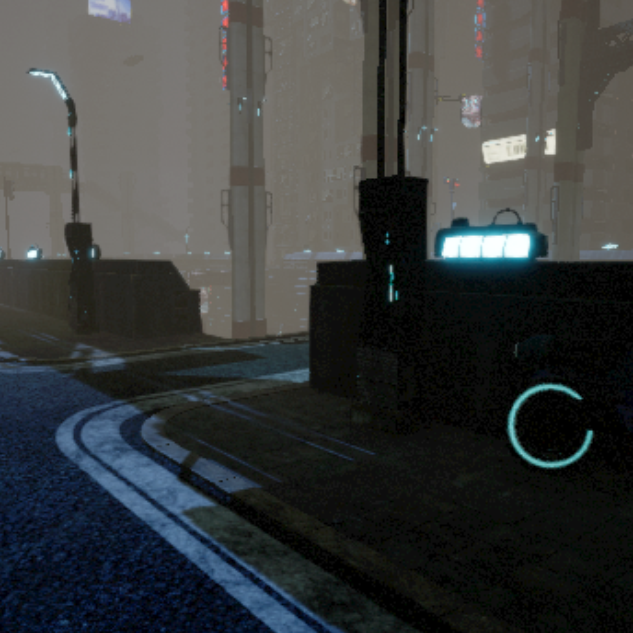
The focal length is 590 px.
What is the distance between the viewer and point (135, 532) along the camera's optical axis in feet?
14.5

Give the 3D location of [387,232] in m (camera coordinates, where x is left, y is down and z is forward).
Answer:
(-0.82, -1.03, 7.40)

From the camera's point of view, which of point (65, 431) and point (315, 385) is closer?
point (65, 431)

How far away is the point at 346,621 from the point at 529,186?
55.4 meters

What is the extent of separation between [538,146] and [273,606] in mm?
56612

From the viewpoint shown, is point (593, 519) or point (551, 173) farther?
point (551, 173)

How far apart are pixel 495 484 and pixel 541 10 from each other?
5727 cm

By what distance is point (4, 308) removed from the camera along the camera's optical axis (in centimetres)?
2282

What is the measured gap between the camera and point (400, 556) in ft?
14.0

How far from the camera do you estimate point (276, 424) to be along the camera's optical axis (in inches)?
292

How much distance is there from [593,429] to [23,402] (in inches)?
285

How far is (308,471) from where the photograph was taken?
5.82m

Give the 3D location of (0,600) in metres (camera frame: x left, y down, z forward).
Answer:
(1.99, 1.79, 3.47)

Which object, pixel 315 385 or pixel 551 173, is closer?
pixel 315 385

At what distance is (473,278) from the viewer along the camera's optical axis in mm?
7240

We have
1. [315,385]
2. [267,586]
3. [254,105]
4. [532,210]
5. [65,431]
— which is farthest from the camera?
[532,210]

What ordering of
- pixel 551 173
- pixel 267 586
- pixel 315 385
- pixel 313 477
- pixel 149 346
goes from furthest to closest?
1. pixel 551 173
2. pixel 149 346
3. pixel 315 385
4. pixel 313 477
5. pixel 267 586

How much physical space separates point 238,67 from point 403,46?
29.0 meters

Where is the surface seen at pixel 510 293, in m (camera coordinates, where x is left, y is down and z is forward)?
(-2.11, -0.26, 6.91)

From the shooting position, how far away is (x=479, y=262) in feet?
23.6

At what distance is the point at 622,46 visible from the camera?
34376mm

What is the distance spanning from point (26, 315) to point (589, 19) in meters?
34.4

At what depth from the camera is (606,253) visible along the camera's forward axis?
4815 centimetres
